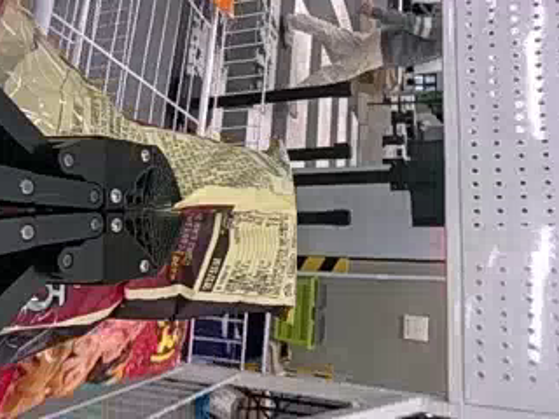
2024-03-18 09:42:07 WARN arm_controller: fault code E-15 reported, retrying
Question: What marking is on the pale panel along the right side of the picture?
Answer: Rows of small holes

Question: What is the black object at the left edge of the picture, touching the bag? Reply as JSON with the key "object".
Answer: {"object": "robot gripper"}

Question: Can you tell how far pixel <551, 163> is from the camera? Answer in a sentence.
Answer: The z-distance from the camera to pixel <551, 163> is 40.3 cm.

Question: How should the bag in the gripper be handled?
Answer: Hold it gently but firmly so the thin packaging doesn't tear or slip.

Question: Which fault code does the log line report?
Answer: E-15

